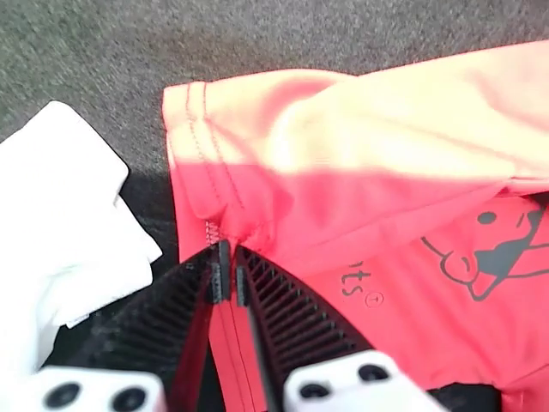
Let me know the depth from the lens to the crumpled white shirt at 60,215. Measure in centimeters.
18.5

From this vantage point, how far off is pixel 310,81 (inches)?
7.0

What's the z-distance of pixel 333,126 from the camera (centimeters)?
17.5

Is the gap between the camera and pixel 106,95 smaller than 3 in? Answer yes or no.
no

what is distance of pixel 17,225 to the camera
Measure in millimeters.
181

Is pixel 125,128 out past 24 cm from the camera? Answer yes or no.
no

